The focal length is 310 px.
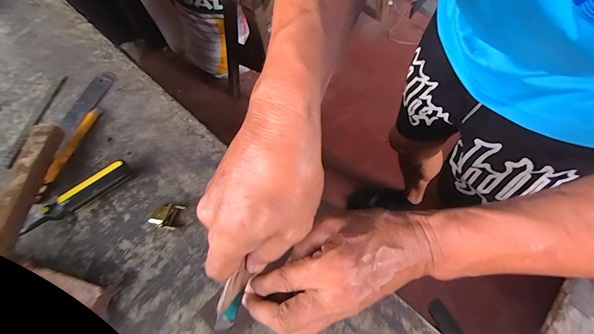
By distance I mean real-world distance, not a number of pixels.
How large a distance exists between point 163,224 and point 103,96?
0.670 feet

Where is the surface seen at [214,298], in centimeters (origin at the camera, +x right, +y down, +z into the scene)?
(-7.0, 11.1, 26.2)

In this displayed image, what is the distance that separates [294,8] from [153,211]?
23.2 centimetres

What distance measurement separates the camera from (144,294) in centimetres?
27.1

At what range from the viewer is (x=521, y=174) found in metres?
0.443

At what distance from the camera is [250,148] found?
173mm

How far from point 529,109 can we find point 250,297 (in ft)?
1.343

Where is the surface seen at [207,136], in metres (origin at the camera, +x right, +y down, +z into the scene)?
(-0.102, -0.035, 0.351)

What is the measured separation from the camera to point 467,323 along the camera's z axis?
0.543 meters

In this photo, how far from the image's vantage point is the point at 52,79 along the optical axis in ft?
1.317

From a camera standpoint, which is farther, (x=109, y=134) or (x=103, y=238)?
(x=109, y=134)

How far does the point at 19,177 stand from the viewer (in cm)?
29.5

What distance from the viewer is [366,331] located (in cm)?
24.5

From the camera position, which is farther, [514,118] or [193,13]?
[193,13]

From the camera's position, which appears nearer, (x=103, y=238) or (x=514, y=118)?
(x=103, y=238)

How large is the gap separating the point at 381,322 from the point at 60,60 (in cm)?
50.5

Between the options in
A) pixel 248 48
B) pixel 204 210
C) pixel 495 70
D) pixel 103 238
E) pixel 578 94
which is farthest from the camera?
pixel 248 48

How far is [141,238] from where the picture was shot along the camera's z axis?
0.296 metres

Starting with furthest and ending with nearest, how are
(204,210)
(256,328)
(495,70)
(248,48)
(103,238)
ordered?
(248,48) → (495,70) → (103,238) → (256,328) → (204,210)

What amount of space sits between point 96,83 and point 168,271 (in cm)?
27.2

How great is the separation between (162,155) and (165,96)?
87mm

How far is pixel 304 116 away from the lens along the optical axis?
170 millimetres

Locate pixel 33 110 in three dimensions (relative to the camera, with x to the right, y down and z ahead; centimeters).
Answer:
(-32.4, -6.9, 38.0)
